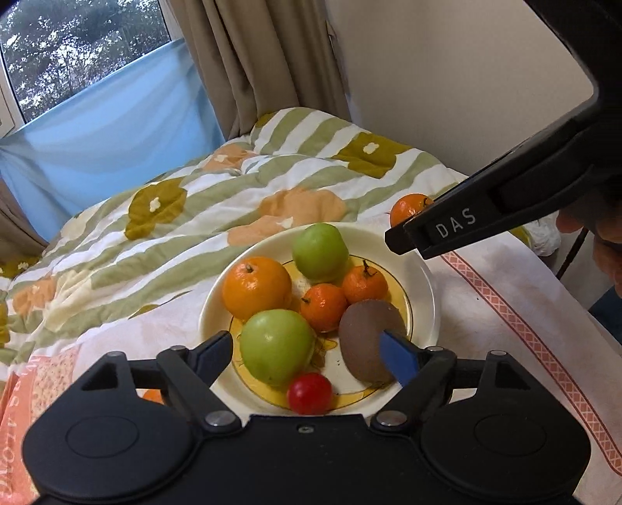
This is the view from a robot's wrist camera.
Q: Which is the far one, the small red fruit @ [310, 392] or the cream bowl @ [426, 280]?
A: cream bowl
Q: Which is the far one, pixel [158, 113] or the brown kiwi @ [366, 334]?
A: pixel [158, 113]
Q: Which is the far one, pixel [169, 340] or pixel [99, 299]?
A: pixel [99, 299]
